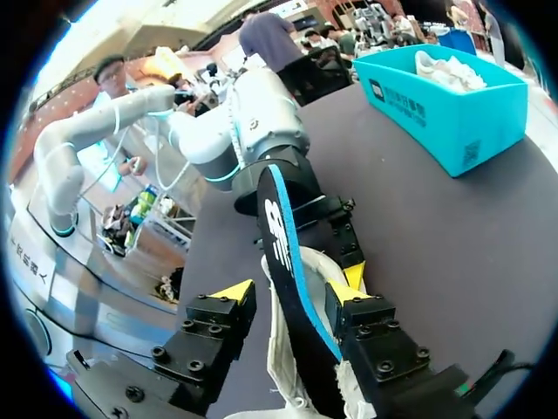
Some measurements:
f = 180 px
1. In terms of distance to the camera, which is greater: the spot at pixel <410, 195> or the spot at pixel <229, 303>?
the spot at pixel <410, 195>
2. Report the depth value at the spot at pixel <265, 147>.
214mm
3. What's the distance to the spot at pixel <340, 289> from the camera position?
100mm
4. Estimate depth: the spot at pixel <334, 312>.
92mm
5. How far from the camera would you say the spot at pixel <149, 188> is?
1573mm
6. Can you tell how far the spot at pixel <351, 305> is from the camera?
79mm
